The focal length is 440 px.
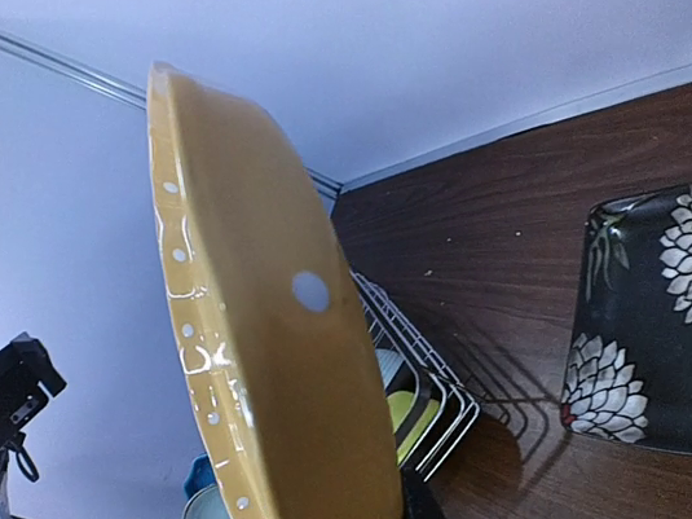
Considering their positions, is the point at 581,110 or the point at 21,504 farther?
the point at 21,504

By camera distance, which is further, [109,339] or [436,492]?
[109,339]

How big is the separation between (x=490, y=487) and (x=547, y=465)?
0.204ft

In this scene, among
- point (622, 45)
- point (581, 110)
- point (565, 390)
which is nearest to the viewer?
point (565, 390)

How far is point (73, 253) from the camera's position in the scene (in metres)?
0.699

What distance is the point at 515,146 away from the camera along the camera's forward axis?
1.588ft

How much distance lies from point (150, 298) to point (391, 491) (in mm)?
793

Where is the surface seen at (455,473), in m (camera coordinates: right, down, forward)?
(0.107, 0.208, 0.384)

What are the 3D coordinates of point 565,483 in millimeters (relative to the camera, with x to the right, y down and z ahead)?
(172, 176, 285)

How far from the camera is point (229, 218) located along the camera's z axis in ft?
0.202

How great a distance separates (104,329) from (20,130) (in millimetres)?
418

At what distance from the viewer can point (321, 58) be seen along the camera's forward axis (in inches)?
20.96

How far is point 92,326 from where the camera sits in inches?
27.88

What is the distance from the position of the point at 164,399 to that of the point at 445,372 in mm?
593

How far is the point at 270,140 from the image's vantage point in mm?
78

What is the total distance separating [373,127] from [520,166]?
0.268 m

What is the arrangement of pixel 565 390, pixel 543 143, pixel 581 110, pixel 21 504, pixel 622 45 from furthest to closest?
pixel 21 504 → pixel 543 143 → pixel 581 110 → pixel 622 45 → pixel 565 390

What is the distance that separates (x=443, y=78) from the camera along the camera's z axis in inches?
19.33

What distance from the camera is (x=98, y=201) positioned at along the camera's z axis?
726 mm

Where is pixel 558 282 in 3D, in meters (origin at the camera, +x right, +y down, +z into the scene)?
(0.194, 0.021, 0.369)

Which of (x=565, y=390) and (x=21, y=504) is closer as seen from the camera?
(x=565, y=390)

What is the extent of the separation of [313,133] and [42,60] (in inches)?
22.80

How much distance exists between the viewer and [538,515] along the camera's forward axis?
0.290 m
